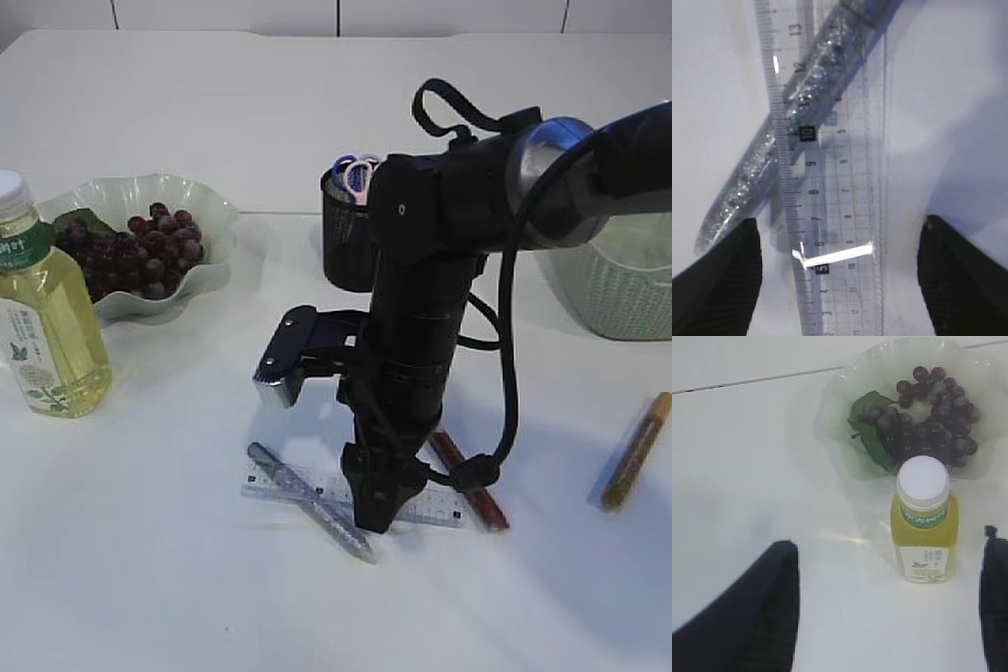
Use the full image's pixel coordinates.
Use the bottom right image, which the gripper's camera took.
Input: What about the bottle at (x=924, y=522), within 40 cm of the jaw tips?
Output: yes
